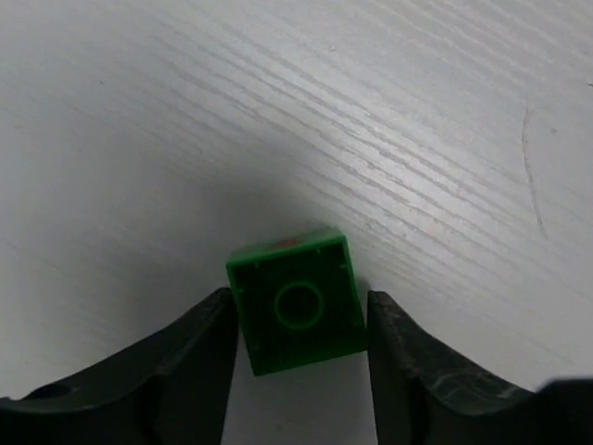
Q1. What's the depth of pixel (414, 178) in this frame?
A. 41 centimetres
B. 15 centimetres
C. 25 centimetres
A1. B

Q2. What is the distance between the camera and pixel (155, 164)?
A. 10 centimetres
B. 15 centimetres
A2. B

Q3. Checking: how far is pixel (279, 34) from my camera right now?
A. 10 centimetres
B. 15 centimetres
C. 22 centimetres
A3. B

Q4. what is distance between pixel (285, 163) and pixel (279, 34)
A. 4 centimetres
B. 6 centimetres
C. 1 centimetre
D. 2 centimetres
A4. A

